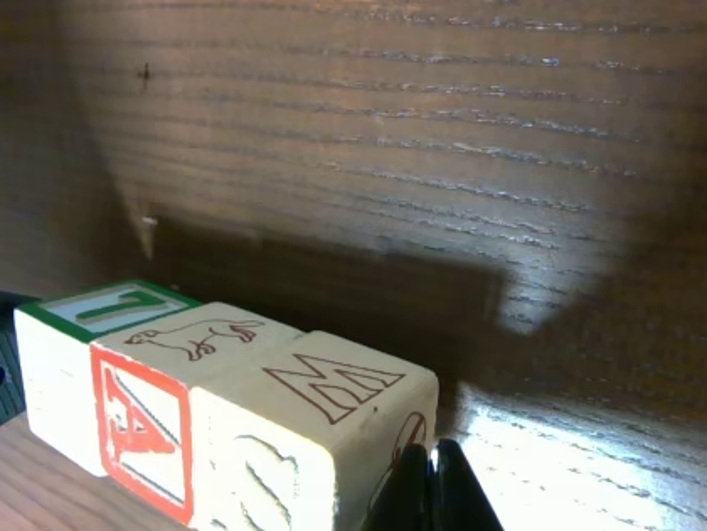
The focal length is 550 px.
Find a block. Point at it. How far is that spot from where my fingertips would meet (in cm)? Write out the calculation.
Where the fingertips would meet: pixel (418, 488), depth ≈ 9.5 cm
Block: pixel (63, 322), depth ≈ 11.0 cm
Forward = object depth - fingertip depth = 11.0 - 9.5 = 1.5 cm
Right of the fingertips ≈ -7.2 cm
Down from the fingertips ≈ -2.8 cm
Total distance = √(forward² + right² + down²) = √(1.5² + (-7.2)² + (-2.8)²) = 7.9 cm
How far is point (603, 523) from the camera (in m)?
0.105
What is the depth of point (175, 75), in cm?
12.6
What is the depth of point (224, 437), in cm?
8.8
